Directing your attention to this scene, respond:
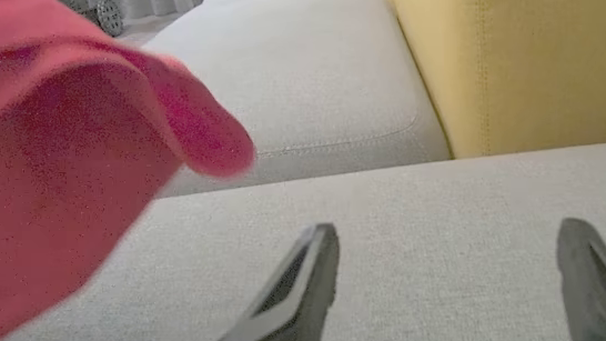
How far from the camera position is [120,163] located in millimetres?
231

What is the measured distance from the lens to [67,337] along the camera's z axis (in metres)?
0.346

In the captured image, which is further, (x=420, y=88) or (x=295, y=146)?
(x=420, y=88)

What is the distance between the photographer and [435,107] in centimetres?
79.5

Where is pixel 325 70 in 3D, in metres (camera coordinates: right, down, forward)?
(0.035, -0.144, 0.814)

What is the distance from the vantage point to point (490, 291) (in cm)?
29.4

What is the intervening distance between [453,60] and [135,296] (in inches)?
16.90

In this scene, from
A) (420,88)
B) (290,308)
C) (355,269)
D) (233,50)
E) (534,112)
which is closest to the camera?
(290,308)

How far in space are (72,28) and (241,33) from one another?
929mm

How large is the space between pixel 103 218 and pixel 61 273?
0.028 metres

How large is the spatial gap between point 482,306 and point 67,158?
0.675 ft

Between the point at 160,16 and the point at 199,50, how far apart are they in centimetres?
295.7

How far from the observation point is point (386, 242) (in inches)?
14.14

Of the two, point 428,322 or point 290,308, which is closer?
point 290,308

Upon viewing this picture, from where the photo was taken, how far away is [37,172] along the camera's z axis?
22.6 centimetres

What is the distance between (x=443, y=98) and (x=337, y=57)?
0.225 metres

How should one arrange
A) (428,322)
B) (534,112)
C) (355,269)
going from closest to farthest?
(428,322) → (355,269) → (534,112)

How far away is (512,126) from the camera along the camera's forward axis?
1.901 feet

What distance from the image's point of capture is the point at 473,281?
306mm

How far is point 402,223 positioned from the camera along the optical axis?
1.239 ft

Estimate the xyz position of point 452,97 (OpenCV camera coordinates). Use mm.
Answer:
(183, -92, 663)

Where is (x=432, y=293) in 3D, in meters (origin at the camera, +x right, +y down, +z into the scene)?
(0.072, 0.071, 0.303)

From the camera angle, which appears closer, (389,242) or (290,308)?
(290,308)
